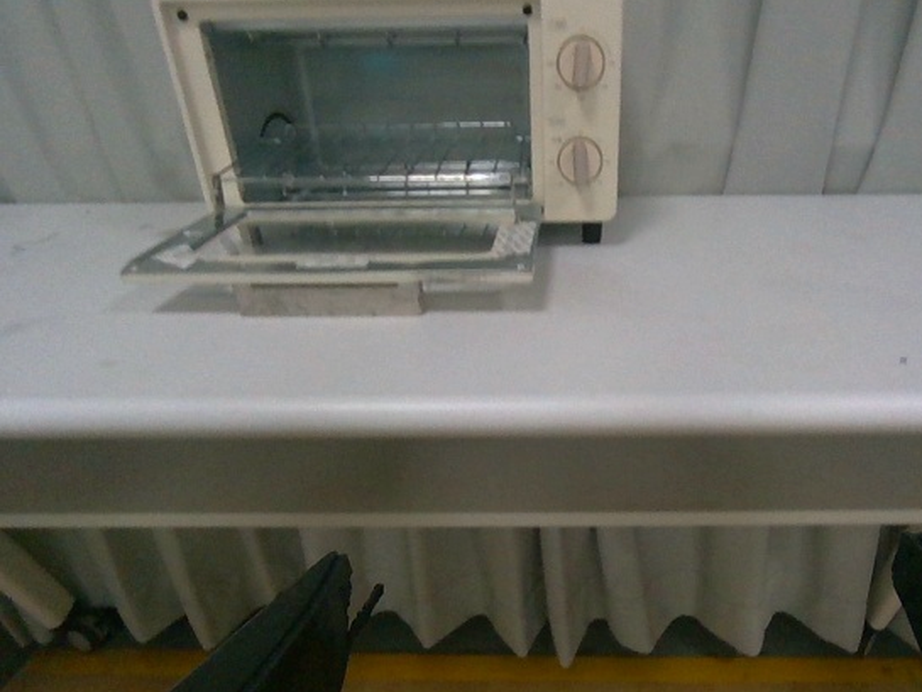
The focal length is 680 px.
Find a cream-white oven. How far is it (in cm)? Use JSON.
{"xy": [389, 139], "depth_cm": 68.5}
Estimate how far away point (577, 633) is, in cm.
95.1
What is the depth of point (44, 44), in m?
0.66
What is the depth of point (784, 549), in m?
0.92
